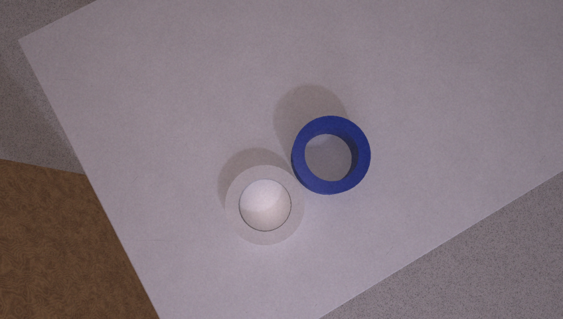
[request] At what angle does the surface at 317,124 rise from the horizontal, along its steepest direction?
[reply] 0°
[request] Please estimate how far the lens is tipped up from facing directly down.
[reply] 7°
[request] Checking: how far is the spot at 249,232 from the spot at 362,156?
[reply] 19 cm
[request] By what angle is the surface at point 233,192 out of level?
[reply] 0°
